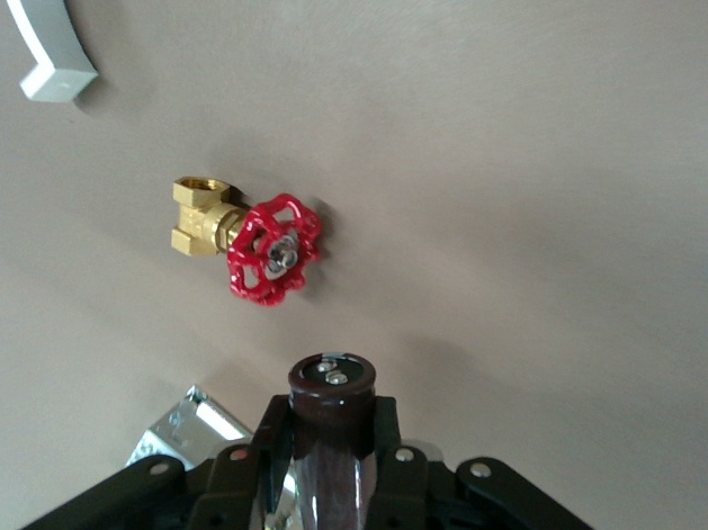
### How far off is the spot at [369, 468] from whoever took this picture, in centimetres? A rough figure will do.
Close to 15 cm.

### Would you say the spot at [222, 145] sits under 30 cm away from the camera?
Yes

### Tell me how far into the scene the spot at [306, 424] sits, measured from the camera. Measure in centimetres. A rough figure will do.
About 15 cm from the camera.

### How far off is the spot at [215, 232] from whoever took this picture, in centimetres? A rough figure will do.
Roughly 20 cm.

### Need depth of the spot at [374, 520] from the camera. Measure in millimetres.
Roughly 85 mm.

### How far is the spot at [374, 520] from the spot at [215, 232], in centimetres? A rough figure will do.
I get 15 cm.

